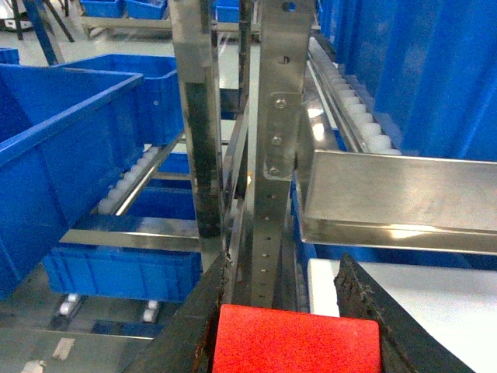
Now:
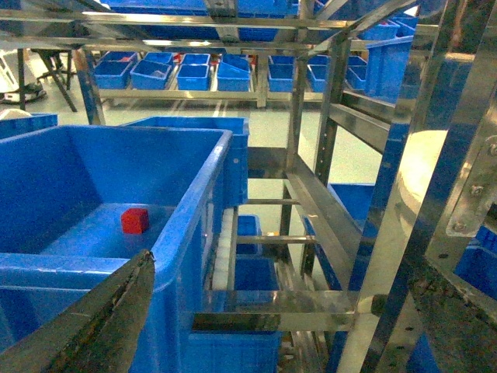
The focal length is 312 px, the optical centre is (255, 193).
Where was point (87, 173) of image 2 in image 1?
[22, 110]
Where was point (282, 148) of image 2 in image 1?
[235, 90]
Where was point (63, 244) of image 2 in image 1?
out of view
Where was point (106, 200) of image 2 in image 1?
hidden
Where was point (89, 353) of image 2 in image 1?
on the gripper
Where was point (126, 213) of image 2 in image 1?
hidden
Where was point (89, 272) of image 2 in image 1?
out of view
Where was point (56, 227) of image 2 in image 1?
out of view
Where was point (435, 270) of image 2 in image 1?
on the gripper
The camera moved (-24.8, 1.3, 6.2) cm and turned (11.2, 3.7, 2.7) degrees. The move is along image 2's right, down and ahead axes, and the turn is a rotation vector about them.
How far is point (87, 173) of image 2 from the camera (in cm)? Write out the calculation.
Match in image 1: (22, 110)
Lens distortion: small
Corrected for the turn = (22, 110) rotated by (-11.2, -3.7, -2.7) degrees = (-6, 182)
Disparity in x = -6 - 87 = -93 px
Pixels from centre = -6 - 255 = -261 px
Depth = (focal length · move right - pixels from centre · move ahead) / disparity = (312 · (-24.8) - (-261) · 6.2) / (-93) = (-7737.6 - (-1618.2)) / (-93) = -6119.4 / (-93) = 65.8 cm
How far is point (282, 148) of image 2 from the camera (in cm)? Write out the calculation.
Match in image 1: (235, 90)
Lens distortion: small
Corrected for the turn = (235, 90) rotated by (-11.2, -3.7, -2.7) degrees = (213, 155)
Disparity in x = 213 - 282 = -69 px
Pixels from centre = 213 - 255 = -42 px
Depth = (focal length · move right - pixels from centre · move ahead) / disparity = (312 · (-24.8) - (-42) · 6.2) / (-69) = (-7737.6 - (-260.4)) / (-69) = -7477.2 / (-69) = 108.4 cm
